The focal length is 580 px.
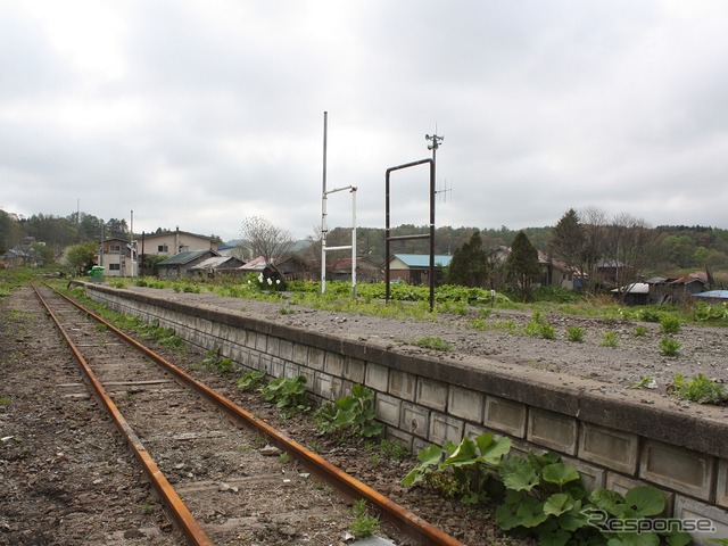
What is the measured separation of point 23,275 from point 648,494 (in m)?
83.6

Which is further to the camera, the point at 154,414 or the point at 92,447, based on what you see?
the point at 154,414

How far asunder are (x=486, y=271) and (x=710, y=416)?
131 ft

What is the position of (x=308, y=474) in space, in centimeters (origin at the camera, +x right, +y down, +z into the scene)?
(-45, 163, 471)

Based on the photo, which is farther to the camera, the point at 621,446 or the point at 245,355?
the point at 245,355

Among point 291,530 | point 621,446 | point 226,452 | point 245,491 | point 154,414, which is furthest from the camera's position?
point 154,414

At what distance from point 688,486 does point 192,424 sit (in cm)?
501

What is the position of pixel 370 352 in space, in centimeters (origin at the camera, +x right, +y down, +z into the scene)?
(6, 72, 530)

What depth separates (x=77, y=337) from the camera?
1462cm

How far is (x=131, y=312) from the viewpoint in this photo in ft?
63.6

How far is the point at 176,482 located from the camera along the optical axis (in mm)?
4582

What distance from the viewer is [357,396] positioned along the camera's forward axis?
5457 millimetres

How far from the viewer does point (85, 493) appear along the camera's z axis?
4469 millimetres

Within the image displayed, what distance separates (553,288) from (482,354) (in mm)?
41742

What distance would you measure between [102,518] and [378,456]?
83.0 inches

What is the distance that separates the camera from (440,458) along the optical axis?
167 inches

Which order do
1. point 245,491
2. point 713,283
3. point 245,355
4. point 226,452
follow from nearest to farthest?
point 245,491, point 226,452, point 245,355, point 713,283

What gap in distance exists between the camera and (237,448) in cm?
548

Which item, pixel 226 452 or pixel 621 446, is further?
pixel 226 452

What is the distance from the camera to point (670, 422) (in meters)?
2.76

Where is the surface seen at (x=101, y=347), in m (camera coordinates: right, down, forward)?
(-5.72, 1.63, 12.73)

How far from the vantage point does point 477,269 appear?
41.8 meters

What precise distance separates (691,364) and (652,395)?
6.35ft
